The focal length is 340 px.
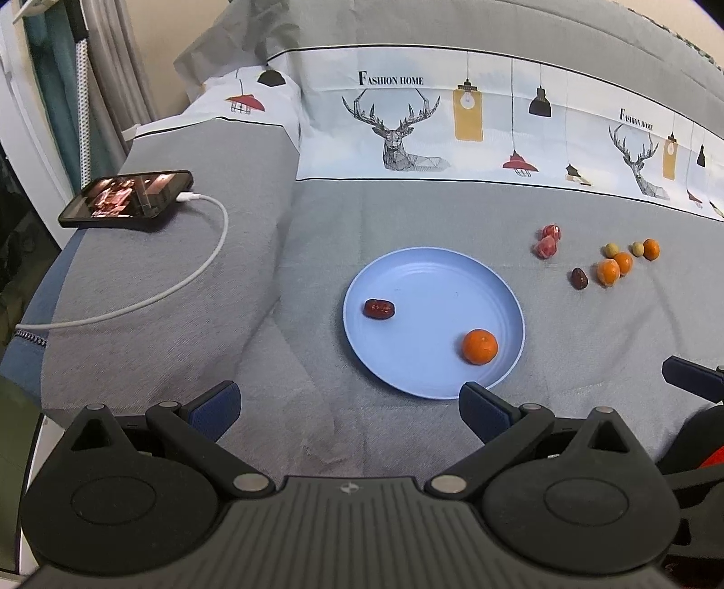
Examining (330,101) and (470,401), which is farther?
(330,101)

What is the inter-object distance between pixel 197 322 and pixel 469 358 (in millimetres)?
251

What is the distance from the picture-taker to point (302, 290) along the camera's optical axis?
0.396m

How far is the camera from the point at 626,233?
44.8 centimetres

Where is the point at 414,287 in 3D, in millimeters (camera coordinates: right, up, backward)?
(70, 18, -387)

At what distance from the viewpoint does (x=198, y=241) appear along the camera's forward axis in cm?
25.7

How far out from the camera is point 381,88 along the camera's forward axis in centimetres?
54.5

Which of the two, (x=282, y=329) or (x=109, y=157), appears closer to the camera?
(x=282, y=329)

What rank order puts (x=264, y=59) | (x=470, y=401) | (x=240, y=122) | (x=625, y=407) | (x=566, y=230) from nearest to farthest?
(x=470, y=401), (x=625, y=407), (x=240, y=122), (x=566, y=230), (x=264, y=59)

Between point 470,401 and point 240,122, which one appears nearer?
point 470,401

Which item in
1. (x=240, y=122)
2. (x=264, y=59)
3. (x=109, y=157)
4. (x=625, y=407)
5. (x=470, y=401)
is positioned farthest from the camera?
(x=109, y=157)

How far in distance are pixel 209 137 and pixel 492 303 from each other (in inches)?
15.83

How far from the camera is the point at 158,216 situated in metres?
0.241

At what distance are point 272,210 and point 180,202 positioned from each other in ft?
0.352

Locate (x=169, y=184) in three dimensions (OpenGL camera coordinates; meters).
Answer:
(-0.172, 0.111, -0.266)

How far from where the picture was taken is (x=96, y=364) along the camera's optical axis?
0.175 meters

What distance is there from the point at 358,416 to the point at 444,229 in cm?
29.2

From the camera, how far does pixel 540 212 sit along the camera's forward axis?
1.579 ft

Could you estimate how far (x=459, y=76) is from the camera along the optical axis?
1.706ft

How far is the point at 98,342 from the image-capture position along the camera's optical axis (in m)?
0.183

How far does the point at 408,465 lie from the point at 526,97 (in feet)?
2.248

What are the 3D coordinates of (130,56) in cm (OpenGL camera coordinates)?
(-60.1, 66.3, -56.7)

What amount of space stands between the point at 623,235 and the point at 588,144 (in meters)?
0.260
